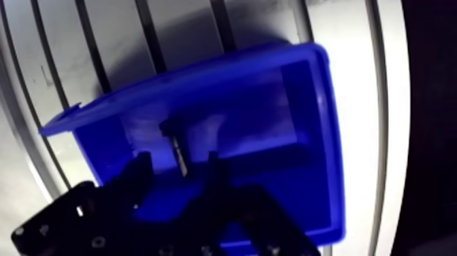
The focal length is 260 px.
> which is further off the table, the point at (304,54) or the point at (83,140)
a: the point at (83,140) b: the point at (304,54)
b
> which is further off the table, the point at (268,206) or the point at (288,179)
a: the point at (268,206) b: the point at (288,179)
a
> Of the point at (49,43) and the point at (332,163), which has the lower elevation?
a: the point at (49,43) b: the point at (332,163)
a
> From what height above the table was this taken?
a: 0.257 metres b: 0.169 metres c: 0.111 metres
b
